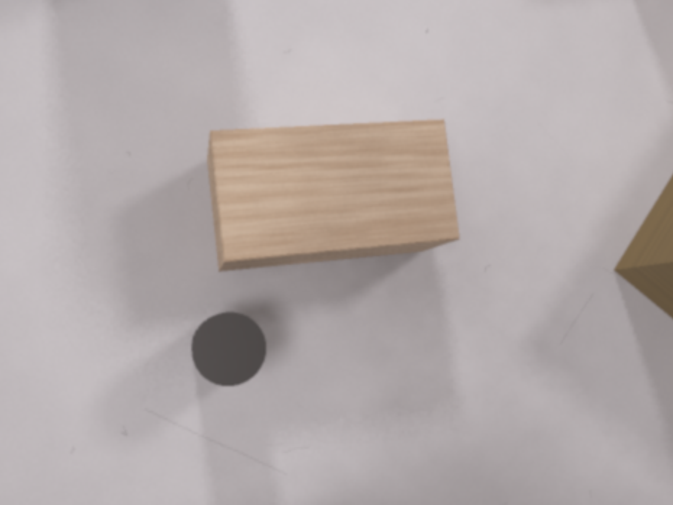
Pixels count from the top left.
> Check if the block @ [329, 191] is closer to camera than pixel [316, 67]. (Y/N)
Y
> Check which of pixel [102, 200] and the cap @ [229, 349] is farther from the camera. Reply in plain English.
Between pixel [102, 200] and the cap @ [229, 349], the one lying at greater depth is pixel [102, 200].
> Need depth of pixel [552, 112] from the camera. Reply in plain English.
Measured from the camera, pixel [552, 112] is 8.8 inches away.
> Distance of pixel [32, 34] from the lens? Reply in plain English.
From the viewpoint of this photo, pixel [32, 34] is 7.4 inches away.
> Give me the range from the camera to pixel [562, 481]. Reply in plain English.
Pixel [562, 481] is at a depth of 8.2 inches.
